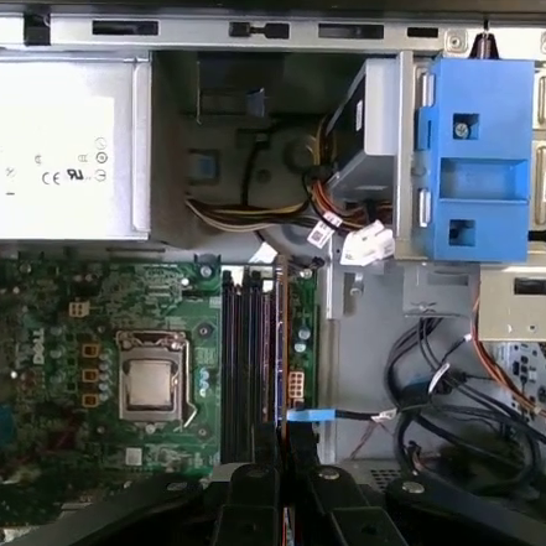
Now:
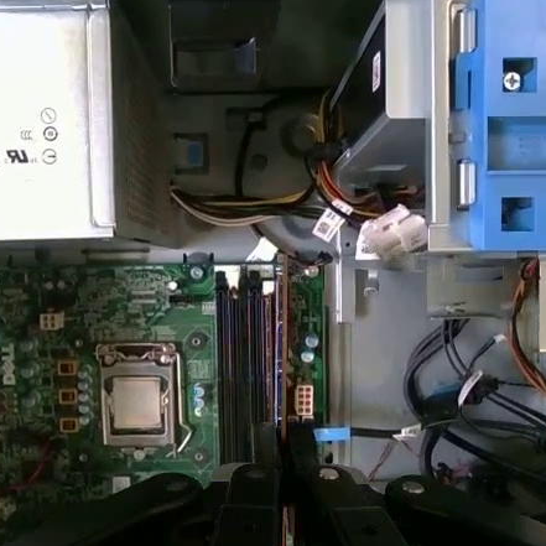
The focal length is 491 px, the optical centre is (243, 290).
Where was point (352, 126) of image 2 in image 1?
[344, 150]
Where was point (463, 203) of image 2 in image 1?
[421, 222]
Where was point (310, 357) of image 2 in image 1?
[302, 347]
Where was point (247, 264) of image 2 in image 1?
[249, 265]
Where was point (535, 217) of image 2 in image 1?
[476, 235]
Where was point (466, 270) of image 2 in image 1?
[436, 276]
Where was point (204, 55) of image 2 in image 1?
[224, 100]
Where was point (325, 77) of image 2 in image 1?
[322, 107]
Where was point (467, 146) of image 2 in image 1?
[426, 178]
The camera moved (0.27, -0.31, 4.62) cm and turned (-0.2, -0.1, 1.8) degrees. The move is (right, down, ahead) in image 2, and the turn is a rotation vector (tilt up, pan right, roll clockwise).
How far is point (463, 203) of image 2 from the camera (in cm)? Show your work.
In image 1: (421, 222)
Lens distortion: small
Without the rotation = (421, 222) rotated by (0.2, 0.1, -1.8) degrees = (420, 215)
Parallax in x = 420 − 463 = -43 px
Pixels from centre = 420 − 243 = 177 px
Depth = (focal length × move right − pixels from centre × move ahead) / parallax = (491 × 0.27 − 177 × 4.62) / (-43) = (132.57 − 817.74) / (-43) = -685.17 / (-43) = 15.9 cm
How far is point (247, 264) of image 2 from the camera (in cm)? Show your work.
In image 1: (249, 265)
Lens distortion: small
Without the rotation = (249, 265) rotated by (0.2, 0.1, -1.8) degrees = (249, 263)
Parallax in x = 249 − 247 = 2 px, too small to triangulate
Estimated depth ≈ 31.0 cm
